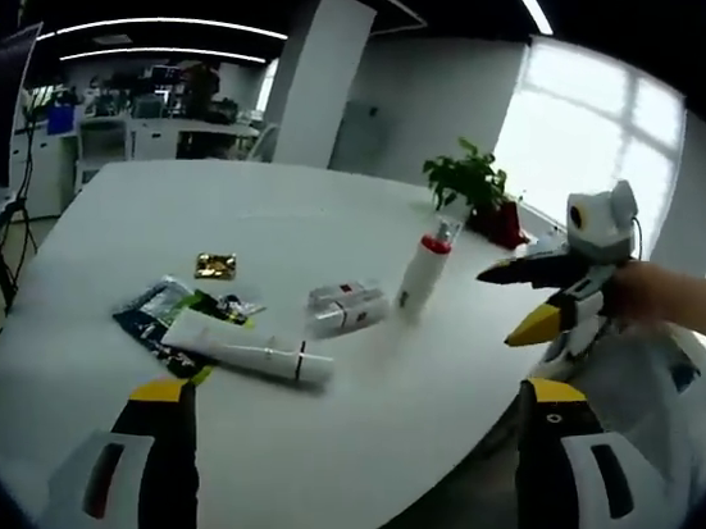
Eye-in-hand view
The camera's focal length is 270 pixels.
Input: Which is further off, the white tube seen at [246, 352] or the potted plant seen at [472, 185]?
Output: potted plant
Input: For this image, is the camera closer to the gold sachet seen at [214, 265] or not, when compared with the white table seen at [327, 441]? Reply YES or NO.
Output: NO.
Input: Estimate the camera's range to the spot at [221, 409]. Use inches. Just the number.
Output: 8.1
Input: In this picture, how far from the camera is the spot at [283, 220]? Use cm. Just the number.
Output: 61.2
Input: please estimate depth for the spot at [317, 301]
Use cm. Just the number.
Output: 35.6
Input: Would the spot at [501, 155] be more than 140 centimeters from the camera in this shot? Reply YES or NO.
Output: YES.
